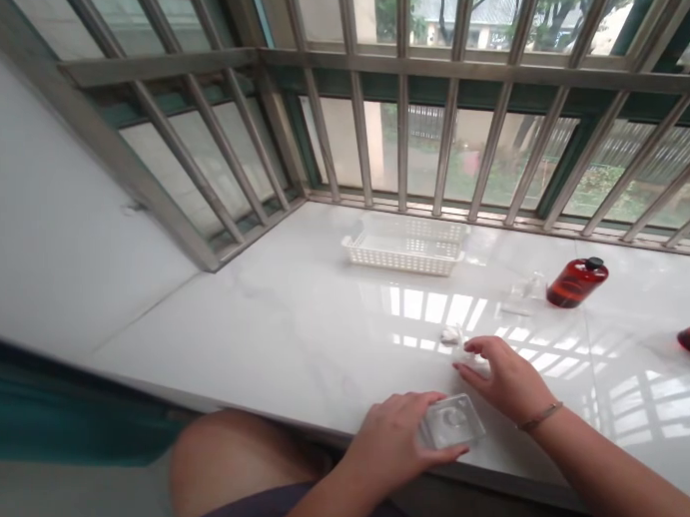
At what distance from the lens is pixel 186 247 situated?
0.70 meters

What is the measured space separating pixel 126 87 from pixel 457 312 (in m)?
1.17

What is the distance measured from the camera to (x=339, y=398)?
46.4cm

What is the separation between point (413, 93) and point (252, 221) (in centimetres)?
54.8

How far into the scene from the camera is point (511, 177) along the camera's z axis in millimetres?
4371

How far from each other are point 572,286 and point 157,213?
77.5cm

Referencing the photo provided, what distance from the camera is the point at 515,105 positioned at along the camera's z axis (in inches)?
23.24

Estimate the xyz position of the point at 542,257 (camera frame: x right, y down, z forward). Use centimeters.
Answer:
(58.9, -0.7, 82.0)

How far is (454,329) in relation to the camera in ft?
1.63

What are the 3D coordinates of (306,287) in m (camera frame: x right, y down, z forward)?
(-0.124, 0.136, 1.130)

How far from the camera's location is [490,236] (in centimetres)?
82.0

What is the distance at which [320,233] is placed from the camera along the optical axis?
1.07 meters

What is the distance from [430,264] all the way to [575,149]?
0.47 m

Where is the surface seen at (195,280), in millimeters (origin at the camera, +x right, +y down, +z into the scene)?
(-302, 64, 742)

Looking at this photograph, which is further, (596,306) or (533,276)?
(596,306)

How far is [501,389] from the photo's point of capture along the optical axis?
1.125 feet

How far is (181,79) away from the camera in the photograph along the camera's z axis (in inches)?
23.83

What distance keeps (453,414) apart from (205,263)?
61.2 centimetres

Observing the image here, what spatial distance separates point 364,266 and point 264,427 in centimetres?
42.3
